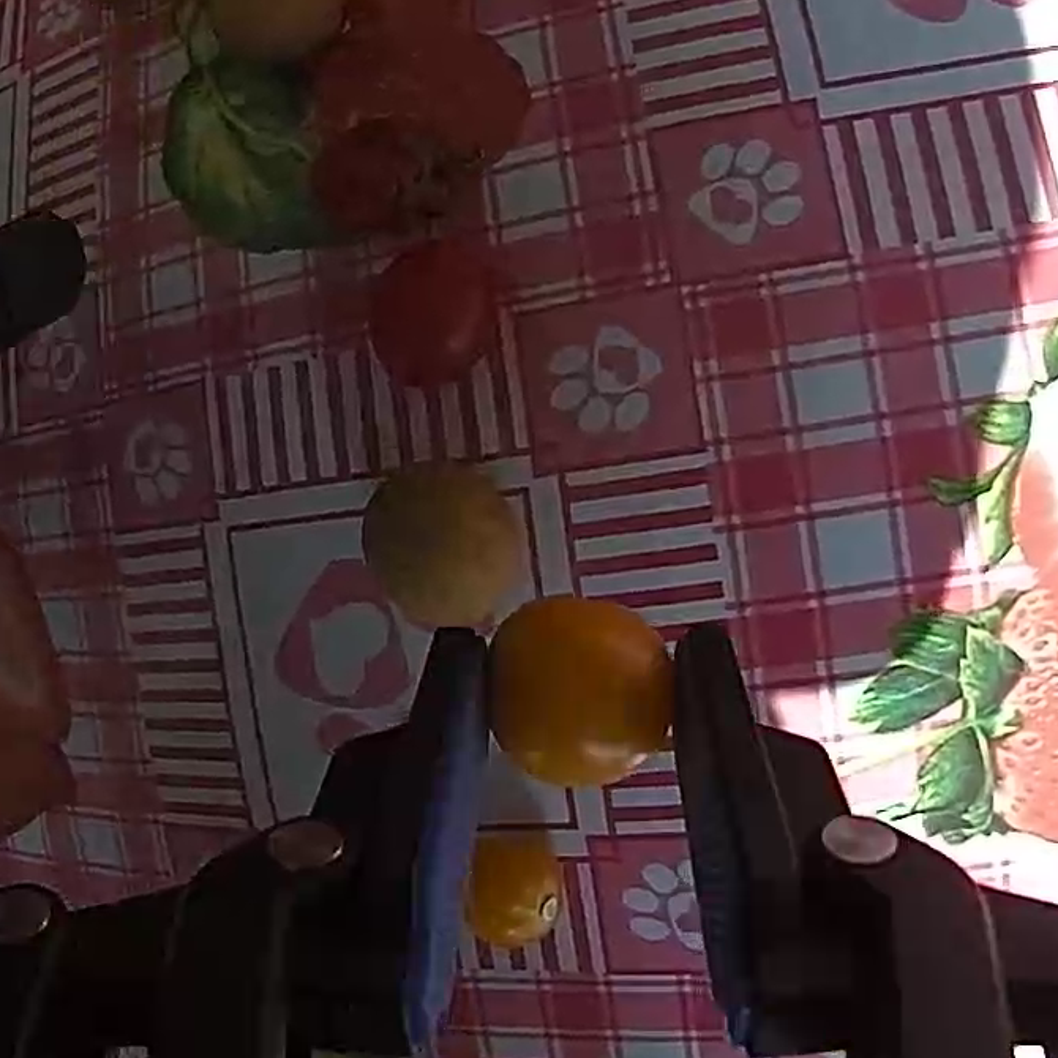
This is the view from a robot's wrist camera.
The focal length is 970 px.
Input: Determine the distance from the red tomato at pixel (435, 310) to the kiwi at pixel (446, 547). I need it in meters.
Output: Roughly 0.039 meters.
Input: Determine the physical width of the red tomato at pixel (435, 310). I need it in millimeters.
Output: Roughly 26 millimeters.
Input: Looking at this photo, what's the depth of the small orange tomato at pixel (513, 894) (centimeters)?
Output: Roughly 14.9 centimeters.
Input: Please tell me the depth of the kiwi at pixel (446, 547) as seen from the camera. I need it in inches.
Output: Roughly 5.9 inches.
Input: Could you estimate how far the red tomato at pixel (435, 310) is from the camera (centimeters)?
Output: Roughly 15.8 centimeters.
